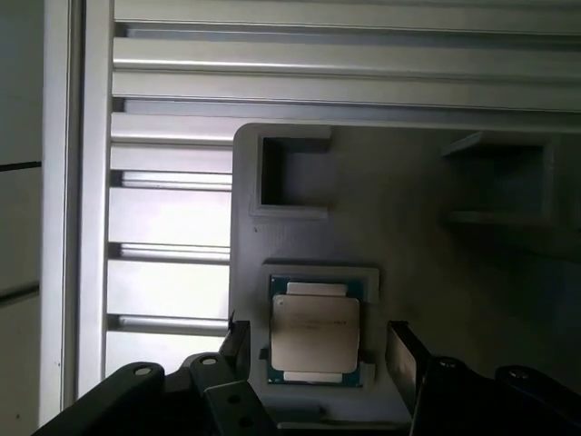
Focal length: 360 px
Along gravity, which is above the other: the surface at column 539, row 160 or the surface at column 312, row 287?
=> the surface at column 539, row 160
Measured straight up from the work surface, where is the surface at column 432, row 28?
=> 0 mm
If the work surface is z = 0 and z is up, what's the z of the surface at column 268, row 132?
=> 44 mm
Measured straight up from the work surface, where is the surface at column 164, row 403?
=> 97 mm
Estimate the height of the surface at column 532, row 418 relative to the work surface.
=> 106 mm
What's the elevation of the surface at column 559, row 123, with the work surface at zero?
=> 0 mm
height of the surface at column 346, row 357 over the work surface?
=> 21 mm
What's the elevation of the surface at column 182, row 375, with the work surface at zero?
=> 88 mm
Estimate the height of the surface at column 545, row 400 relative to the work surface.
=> 107 mm
